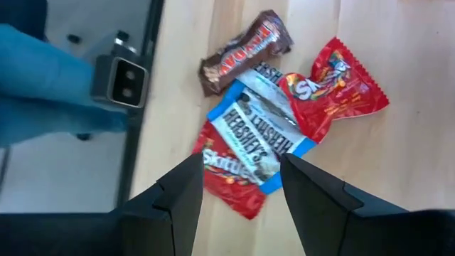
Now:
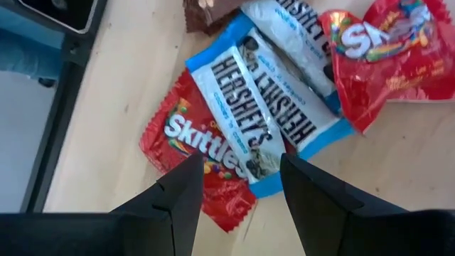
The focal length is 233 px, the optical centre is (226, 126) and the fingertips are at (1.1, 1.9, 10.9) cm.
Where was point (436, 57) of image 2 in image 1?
[354, 90]
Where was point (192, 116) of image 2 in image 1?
[216, 148]
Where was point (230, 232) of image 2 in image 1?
[252, 221]
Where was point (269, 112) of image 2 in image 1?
[263, 138]
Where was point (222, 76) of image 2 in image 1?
[230, 121]
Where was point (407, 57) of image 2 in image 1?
[333, 95]
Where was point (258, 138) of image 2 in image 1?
[258, 155]
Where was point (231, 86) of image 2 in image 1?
[237, 126]
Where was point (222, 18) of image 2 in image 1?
[225, 85]
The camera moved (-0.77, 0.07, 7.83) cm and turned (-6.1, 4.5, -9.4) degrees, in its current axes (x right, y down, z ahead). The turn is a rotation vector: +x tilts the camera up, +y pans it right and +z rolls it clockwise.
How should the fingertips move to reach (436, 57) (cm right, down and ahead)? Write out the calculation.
Same point in image 1: (354, 90)
Lens distortion: small
Corrected for the turn = (354, 90) rotated by (6.1, -4.5, 9.4) degrees = (339, 86)
Shift in x = 339 - 436 = -97 px
Pixels from centre = 339 - 226 = 113 px
Depth = (focal length * move right - pixels from centre * move ahead) / shift = (233 * (-0.77) - 113 * 7.83) / (-97) = (-179.41 - 884.79) / (-97) = -1064.2 / (-97) = 11.0 cm
Right of the camera ≈ 10.1 cm
Down from the camera ≈ -3.3 cm
Offset = (right, down, depth) - fingertips = (10.1, -3.3, 11.0) - (1.1, 1.9, 10.9) = (9.0, -5.2, 0.1) cm
Between the fingers? no
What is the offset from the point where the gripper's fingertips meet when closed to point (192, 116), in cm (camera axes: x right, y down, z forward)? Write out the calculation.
Same point in image 1: (216, 148)
Lens distortion: small
Corrected for the turn = (216, 148) rotated by (6.1, -4.5, 9.4) degrees = (196, 120)
Shift in x = 196 - 192 = 4 px, too small to triangulate
Estimated depth ≈ 14.1 cm
Right of the camera = (x - centre x) * depth / focal length = (192 - 226) * 14.1 / 233 = -2.1 cm
Down from the camera = (y - centre y) * depth / focal length = (116 - 126) * 14.1 / 233 = -0.6 cm
Offset = (right, down, depth) - fingertips = (-2.1, -0.6, 14.1) - (1.1, 1.9, 10.9) = (-3.2, -2.5, 3.2) cm
Between the fingers? no
